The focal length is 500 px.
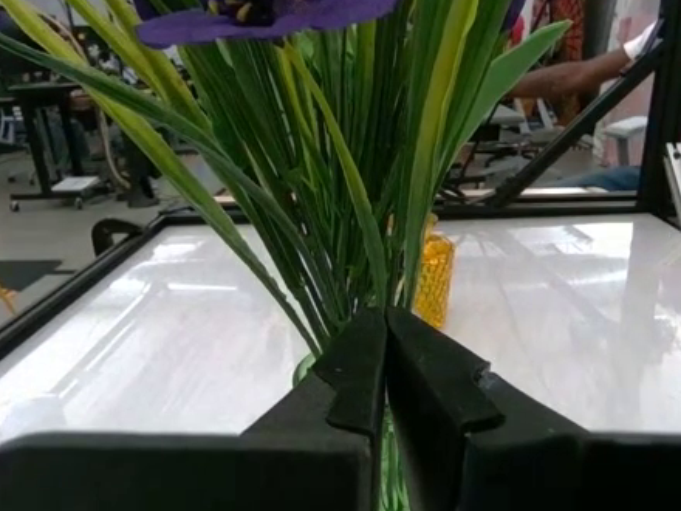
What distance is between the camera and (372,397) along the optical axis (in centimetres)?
6.8

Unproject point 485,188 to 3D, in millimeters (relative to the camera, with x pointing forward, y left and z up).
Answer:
(860, -248, 115)

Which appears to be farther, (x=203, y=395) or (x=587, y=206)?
(x=587, y=206)

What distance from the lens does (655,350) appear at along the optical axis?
0.41 m

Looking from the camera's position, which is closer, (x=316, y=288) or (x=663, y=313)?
(x=316, y=288)

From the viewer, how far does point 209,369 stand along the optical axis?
42.3 centimetres

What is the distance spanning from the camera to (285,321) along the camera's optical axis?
1.622ft

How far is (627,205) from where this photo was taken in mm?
729

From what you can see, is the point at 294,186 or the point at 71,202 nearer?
the point at 294,186

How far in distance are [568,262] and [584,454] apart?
0.60 metres

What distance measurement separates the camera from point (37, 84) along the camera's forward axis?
4.02 meters

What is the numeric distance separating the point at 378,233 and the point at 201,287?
0.49 m

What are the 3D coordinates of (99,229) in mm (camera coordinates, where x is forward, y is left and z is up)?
(720, 348, 37)

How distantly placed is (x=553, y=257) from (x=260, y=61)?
1.848ft

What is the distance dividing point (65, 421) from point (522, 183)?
63.3cm

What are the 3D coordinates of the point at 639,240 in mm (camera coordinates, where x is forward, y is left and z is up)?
(631, -378, 19)

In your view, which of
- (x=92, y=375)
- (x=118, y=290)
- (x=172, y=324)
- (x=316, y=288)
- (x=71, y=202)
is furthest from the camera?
(x=71, y=202)

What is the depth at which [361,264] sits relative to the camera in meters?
0.13

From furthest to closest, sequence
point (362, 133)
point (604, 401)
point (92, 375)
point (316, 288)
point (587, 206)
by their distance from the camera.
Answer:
point (587, 206)
point (92, 375)
point (604, 401)
point (316, 288)
point (362, 133)

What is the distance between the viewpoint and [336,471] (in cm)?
3.5

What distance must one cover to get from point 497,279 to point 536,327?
0.10 m

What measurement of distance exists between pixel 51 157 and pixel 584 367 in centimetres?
506.0

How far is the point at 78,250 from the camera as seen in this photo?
329.3cm
